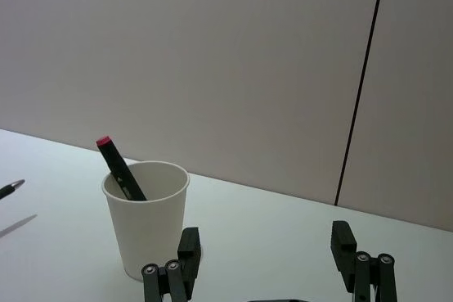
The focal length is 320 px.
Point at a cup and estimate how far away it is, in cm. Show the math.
Position in the image: (146, 221)
Edge pixels: (113, 228), (184, 209)
Apparent size = sqrt((184 - 113)**2 + (228 - 209)**2) = 73 px
Actual size ~ 7.2 cm
Depth = focal length * actual size / apparent size = 320 * 7.2 / 73 = 31.6 cm
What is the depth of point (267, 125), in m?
0.511
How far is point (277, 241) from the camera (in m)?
0.432
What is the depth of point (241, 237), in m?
0.435
